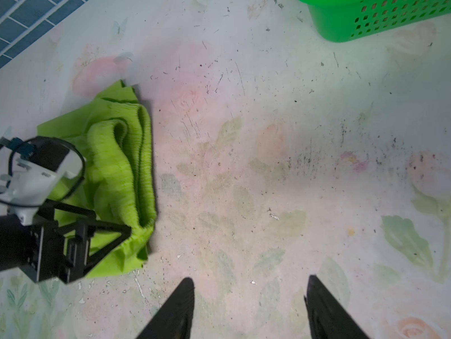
To move the fabric at 108,128 to the centre of the picture, should it be slid left or right? -> right
Suppose the right side of the image were blacked out. Would the fabric at 108,128 be hidden? -> no
